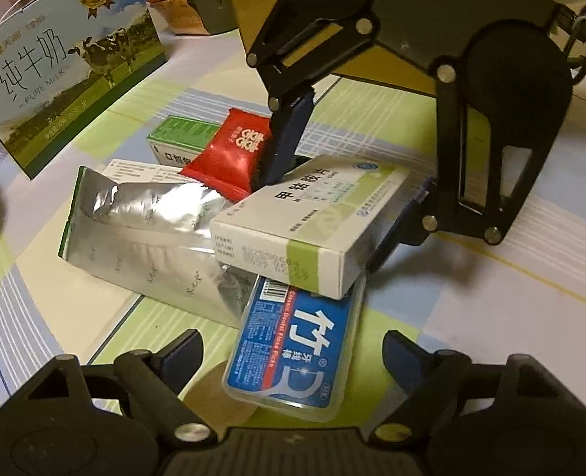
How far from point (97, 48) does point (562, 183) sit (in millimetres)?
539

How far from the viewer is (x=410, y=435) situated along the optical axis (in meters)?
0.06

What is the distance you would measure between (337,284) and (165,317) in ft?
0.43

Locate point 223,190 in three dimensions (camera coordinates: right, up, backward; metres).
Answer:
(-0.038, 0.026, -0.191)

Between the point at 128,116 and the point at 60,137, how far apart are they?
3.85 inches

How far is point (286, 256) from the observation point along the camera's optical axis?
146 mm

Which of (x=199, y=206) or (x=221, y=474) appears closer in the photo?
(x=221, y=474)

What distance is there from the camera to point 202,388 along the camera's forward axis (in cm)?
18.5

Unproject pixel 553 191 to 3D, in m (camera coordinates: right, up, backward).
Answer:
(0.214, 0.042, -0.227)

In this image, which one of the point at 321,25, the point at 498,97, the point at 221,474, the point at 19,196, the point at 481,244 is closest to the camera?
the point at 221,474

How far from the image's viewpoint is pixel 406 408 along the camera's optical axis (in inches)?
2.66

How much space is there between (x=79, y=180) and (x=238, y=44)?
0.33 m

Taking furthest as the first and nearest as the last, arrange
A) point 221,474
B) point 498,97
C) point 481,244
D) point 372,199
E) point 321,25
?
point 481,244, point 372,199, point 321,25, point 498,97, point 221,474

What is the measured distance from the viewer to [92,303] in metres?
0.23

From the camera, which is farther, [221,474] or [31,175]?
[31,175]

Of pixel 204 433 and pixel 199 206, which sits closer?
pixel 204 433

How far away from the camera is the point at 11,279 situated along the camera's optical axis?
0.851 ft

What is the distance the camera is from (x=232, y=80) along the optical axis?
384mm

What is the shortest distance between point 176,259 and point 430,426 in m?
0.17

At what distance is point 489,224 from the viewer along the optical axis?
0.12 meters

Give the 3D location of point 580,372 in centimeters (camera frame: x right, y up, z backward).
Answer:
(17.7, -8.0, -14.7)

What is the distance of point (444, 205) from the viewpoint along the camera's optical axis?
129mm

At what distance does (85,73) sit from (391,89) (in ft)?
1.23
